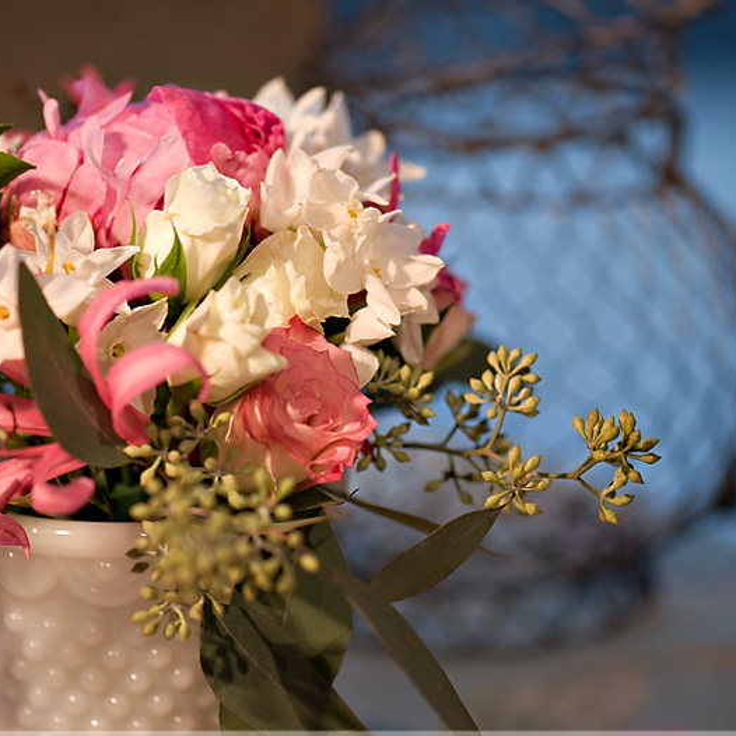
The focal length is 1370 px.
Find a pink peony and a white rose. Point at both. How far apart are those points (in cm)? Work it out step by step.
Pink peony: pixel (133, 154), depth: about 41.5 cm
White rose: pixel (197, 225), depth: about 38.6 cm
Difference across the image: about 3.4 cm
Depth difference = 41.5 - 38.6 = 2.9 cm
Distance = sqrt(difference across the image^2 + depth difference^2) = sqrt(3.4^2 + 2.9^2) = 4.5 cm
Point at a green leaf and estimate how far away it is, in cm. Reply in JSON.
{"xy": [417, 666], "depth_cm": 37.1}
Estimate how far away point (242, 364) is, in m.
0.37
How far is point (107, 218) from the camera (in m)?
0.41
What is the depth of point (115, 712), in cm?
43.7
